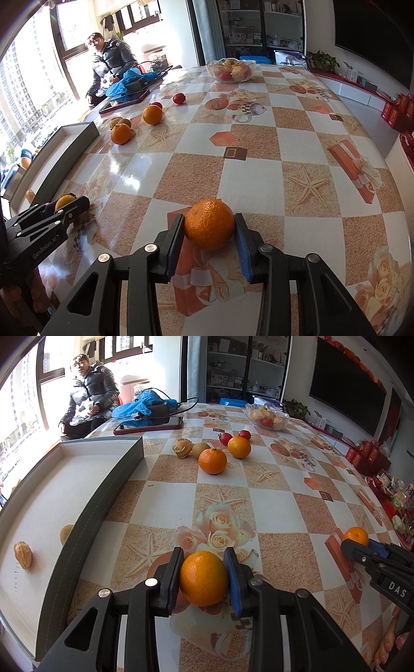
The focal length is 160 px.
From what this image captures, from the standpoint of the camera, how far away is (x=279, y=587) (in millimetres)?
110

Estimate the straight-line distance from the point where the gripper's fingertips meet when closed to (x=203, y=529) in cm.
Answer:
2.5

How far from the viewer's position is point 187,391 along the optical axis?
1158 mm

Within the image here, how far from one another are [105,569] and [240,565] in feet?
0.360

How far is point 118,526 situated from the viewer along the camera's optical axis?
0.141m

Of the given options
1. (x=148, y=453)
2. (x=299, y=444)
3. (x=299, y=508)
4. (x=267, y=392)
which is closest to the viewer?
(x=299, y=508)

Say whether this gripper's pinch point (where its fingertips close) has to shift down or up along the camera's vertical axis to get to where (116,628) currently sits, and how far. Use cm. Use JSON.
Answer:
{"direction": "down", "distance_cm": 2.2}

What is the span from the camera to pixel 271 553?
131mm

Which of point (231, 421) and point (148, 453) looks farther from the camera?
point (231, 421)

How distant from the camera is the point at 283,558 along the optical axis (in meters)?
0.128

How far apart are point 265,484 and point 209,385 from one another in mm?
1808

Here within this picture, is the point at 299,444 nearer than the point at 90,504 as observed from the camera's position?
No

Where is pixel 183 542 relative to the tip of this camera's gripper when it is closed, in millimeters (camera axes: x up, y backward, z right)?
(9, -6, -17)

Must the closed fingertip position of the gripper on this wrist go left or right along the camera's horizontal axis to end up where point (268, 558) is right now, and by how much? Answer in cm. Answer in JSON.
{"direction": "right", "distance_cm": 5.8}

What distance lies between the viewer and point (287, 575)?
0.117m

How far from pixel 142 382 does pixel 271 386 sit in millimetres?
1434

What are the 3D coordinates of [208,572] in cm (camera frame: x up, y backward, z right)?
(-3.5, -8.9, 0.3)

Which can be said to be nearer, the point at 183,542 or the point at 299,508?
the point at 183,542

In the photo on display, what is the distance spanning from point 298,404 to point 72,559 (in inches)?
95.21

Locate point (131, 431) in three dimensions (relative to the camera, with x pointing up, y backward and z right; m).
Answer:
(0.178, -0.292, -0.158)

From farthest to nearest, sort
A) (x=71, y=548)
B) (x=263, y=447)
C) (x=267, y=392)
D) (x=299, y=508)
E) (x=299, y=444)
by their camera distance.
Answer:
(x=267, y=392) → (x=299, y=444) → (x=263, y=447) → (x=299, y=508) → (x=71, y=548)

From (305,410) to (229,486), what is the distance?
225.5 cm

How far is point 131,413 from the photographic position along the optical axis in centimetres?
34.0

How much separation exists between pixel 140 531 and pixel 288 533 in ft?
0.480

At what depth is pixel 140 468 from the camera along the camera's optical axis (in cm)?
20.3

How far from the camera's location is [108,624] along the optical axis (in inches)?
1.89

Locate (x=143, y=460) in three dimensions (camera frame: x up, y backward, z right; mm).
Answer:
(77, -215, -88)
